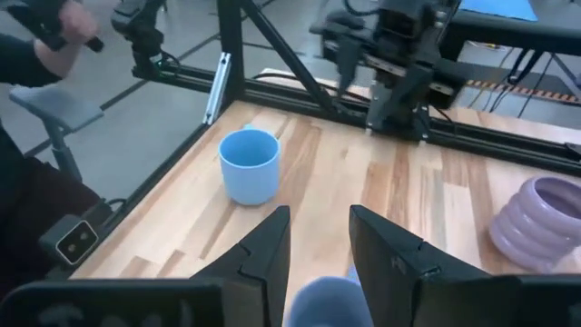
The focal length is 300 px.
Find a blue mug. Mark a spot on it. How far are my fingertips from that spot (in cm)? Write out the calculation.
Where the fingertips would meet: pixel (320, 215), depth ~ 10.9 cm
Blue mug: pixel (249, 145), depth ~ 45.5 cm
Ahead = object depth - fingertip depth = 45.5 - 10.9 = 34.6 cm
Right of the fingertips ~ -7.6 cm
Down from the fingertips ~ -4.9 cm
Total distance = sqrt(ahead**2 + right**2 + down**2) = sqrt(34.6**2 + (-7.6)**2 + (-4.9)**2) = 35.8 cm
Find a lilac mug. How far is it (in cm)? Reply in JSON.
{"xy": [536, 226], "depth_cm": 35.7}
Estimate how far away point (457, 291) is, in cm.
4.7
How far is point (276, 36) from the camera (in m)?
0.574
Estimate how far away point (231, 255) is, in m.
0.068
